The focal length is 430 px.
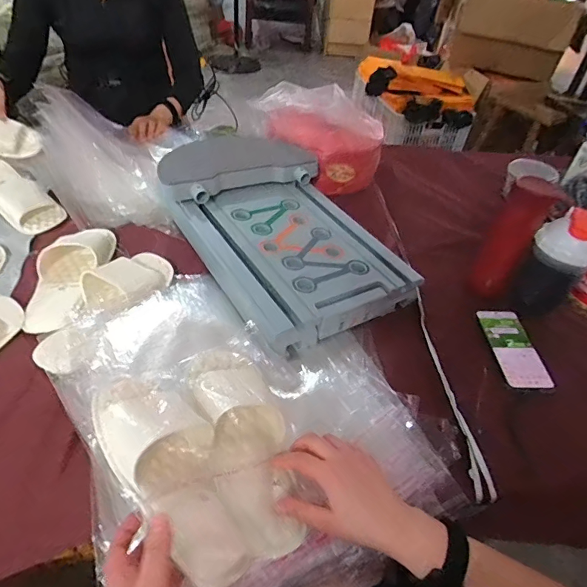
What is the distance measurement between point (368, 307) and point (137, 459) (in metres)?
0.425

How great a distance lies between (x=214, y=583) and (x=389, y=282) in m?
0.496

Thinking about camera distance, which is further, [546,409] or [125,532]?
[546,409]

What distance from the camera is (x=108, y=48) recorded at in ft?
4.128

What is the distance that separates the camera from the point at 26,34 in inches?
47.17

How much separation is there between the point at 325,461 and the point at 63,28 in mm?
1373

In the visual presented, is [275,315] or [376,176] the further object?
[376,176]

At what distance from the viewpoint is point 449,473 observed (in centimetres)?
53.0

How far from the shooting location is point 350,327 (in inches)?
27.28

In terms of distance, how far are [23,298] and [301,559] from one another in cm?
58.5

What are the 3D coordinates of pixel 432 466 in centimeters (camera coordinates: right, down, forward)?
(17.2, 21.4, 52.7)

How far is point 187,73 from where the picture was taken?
138.4cm

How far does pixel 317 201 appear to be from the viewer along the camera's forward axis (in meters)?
0.910

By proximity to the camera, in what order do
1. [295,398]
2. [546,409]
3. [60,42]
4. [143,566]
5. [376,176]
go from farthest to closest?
[60,42] > [376,176] > [546,409] > [295,398] > [143,566]

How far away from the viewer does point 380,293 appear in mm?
705

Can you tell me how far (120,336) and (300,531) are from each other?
344 millimetres

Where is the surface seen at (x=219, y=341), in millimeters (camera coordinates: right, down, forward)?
(-111, 72, 642)

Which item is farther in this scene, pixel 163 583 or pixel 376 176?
pixel 376 176

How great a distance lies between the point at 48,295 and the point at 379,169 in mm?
837

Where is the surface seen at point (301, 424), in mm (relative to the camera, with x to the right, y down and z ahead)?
(10, 170, 555)

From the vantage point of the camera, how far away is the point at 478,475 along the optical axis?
54.3 centimetres

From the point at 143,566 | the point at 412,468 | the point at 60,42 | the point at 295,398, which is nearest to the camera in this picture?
the point at 143,566

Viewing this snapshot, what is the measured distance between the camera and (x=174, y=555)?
1.205ft
